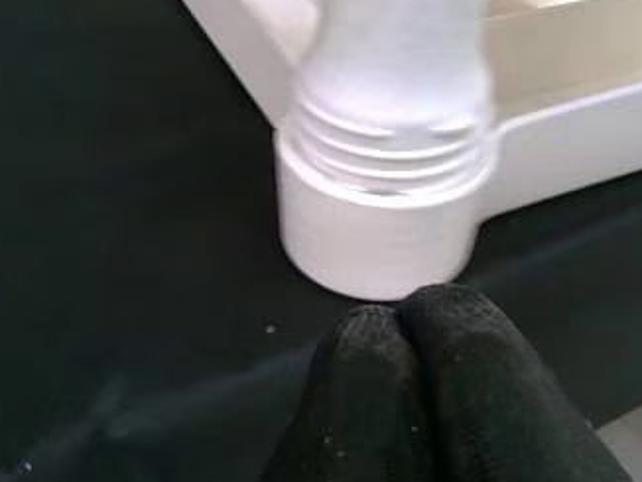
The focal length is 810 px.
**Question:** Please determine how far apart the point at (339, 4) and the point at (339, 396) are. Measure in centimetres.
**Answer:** approx 14 cm

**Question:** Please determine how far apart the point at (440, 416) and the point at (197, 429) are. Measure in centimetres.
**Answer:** approx 15 cm

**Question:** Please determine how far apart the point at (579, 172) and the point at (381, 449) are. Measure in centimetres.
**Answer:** approx 22 cm

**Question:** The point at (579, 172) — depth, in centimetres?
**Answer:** Approximately 26 cm.

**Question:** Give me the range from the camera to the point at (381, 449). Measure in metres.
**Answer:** I'd estimate 0.07 m.

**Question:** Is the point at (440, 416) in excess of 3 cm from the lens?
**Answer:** Yes.

